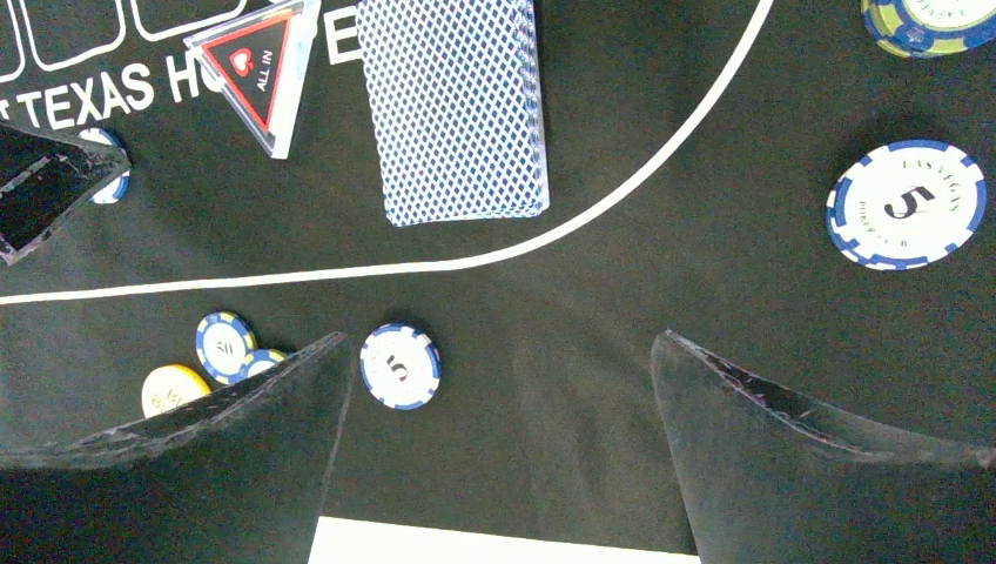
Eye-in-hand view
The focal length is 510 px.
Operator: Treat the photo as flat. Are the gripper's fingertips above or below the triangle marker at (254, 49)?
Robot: Below
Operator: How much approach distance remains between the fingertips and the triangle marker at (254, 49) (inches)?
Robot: Approx. 5.6 in
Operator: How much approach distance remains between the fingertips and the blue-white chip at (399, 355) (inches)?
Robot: Approx. 1.6 in
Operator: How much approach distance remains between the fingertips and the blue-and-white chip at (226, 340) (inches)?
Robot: Approx. 2.6 in
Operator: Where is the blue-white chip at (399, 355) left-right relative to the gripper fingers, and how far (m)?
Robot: Left by 0.046 m
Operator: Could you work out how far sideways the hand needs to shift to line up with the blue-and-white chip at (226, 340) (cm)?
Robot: Left by 14.6 cm
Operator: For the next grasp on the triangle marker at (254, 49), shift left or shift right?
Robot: Left
